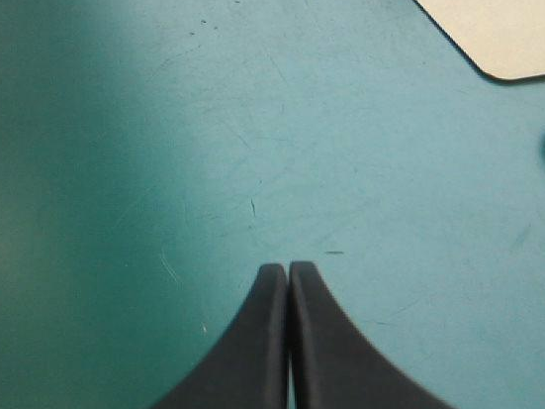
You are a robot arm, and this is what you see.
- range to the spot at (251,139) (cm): 29.3
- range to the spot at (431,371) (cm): 23.6
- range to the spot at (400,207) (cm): 27.1
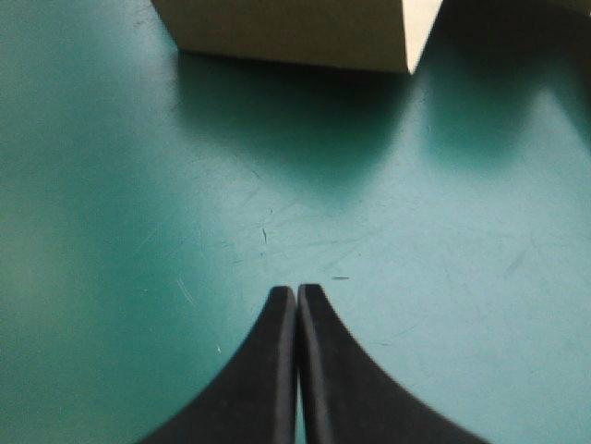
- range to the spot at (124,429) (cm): 22.3
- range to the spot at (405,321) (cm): 24.7
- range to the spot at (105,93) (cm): 32.7
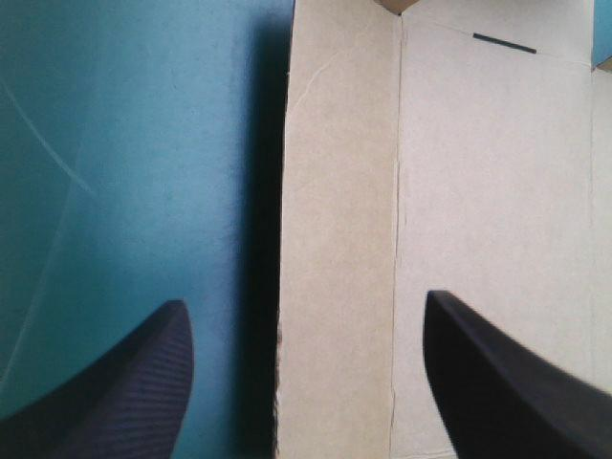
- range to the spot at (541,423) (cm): 6.6
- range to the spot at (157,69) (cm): 25.8
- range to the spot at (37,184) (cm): 23.1
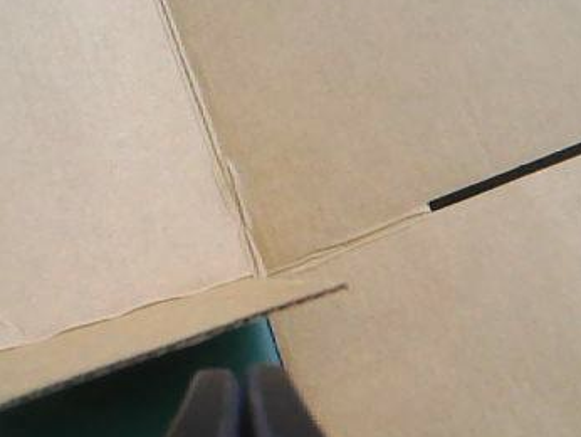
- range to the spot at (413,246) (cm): 28.1
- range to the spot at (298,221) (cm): 27.7
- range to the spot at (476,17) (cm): 33.1
